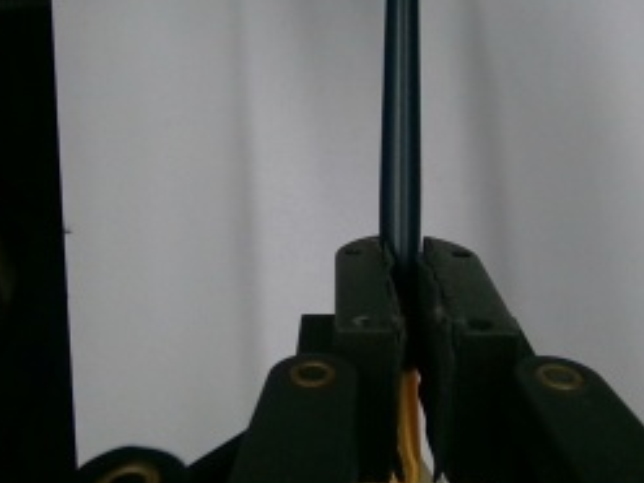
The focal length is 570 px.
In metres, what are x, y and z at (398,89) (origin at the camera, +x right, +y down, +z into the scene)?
(0.013, -0.025, 0.093)

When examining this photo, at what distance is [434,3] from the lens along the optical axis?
0.24m

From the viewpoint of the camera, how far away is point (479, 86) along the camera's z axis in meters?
0.23

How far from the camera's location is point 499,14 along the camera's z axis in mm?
240

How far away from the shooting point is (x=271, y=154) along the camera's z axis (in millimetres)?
231

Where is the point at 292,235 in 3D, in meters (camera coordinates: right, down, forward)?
(-0.011, -0.003, 0.223)

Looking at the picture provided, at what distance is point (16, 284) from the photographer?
12.98 inches

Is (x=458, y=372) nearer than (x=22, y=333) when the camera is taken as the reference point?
Yes

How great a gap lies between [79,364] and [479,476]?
0.598 feet

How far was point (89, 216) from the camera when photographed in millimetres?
228

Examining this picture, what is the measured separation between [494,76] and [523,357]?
0.624 ft

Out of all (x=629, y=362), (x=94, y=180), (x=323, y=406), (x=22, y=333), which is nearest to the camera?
(x=323, y=406)

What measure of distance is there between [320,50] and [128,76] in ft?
0.27

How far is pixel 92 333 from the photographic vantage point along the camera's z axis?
0.22 metres

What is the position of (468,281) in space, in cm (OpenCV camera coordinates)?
(2.1, 0.6, 8.1)

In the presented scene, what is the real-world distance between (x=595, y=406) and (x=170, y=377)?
0.591 feet

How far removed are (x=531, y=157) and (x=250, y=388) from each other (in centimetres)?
14.4

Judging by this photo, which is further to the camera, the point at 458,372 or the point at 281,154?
the point at 281,154

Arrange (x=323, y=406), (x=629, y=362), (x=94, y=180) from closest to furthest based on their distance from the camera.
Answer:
1. (x=323, y=406)
2. (x=629, y=362)
3. (x=94, y=180)

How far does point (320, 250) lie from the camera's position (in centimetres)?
22.2

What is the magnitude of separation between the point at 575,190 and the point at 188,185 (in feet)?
0.51

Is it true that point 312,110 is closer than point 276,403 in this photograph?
No

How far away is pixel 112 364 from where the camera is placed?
21.6 centimetres
